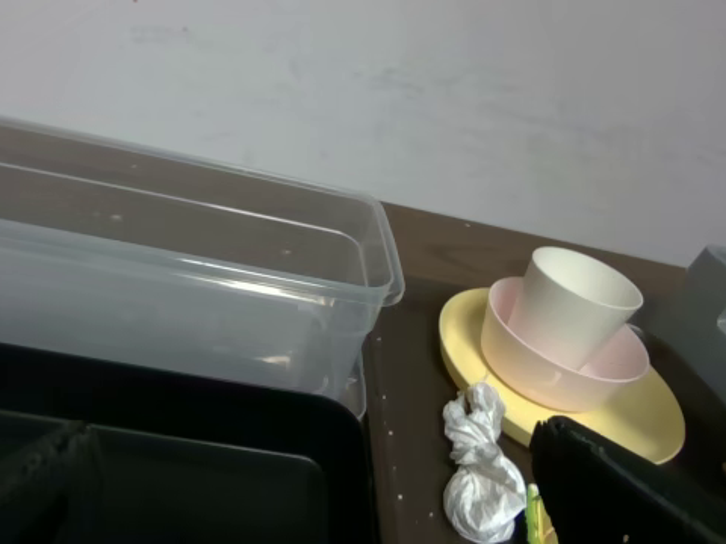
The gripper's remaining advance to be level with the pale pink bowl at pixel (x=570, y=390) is 196 millimeters.
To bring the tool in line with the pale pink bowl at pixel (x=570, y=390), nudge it right.
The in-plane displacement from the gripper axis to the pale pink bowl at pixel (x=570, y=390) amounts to 176 millimeters right and 148 millimeters down.
